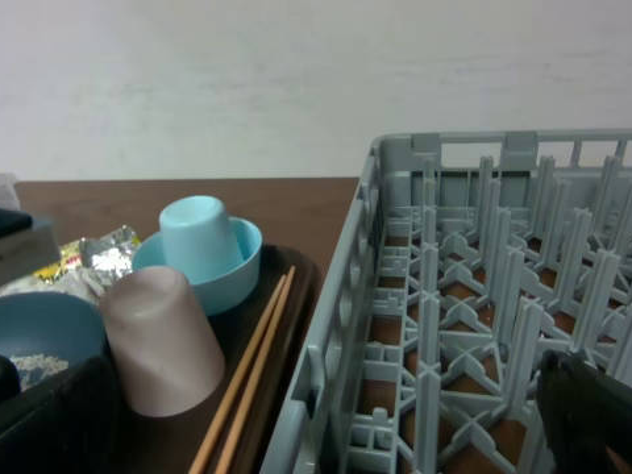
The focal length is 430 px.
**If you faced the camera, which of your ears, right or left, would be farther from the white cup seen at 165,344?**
left

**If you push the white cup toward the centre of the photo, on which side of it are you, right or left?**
left

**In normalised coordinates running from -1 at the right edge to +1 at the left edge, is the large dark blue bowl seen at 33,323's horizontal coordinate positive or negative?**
positive

